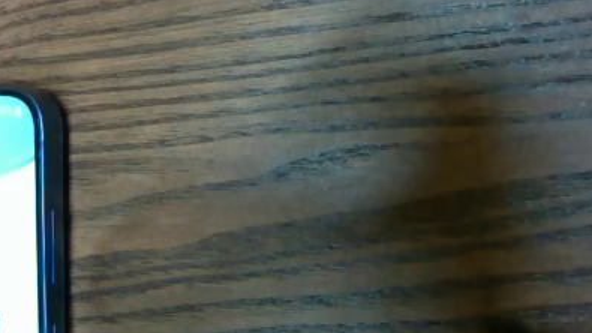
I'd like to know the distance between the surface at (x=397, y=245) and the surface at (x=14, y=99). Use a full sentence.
The distance from the surface at (x=397, y=245) to the surface at (x=14, y=99) is 3.7 inches.

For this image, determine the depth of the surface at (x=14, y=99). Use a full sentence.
The surface at (x=14, y=99) sits 4.4 inches from the camera.

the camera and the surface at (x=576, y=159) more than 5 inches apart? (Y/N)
N

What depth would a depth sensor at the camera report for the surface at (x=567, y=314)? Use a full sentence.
Seen from the camera, the surface at (x=567, y=314) lies at a depth of 3.8 inches.

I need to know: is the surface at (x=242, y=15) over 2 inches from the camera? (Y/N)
Y

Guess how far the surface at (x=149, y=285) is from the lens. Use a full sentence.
The z-distance from the camera to the surface at (x=149, y=285) is 4.6 inches.

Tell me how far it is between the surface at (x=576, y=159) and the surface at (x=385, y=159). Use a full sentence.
Measured point to point, the surface at (x=576, y=159) and the surface at (x=385, y=159) are 1.4 inches apart.

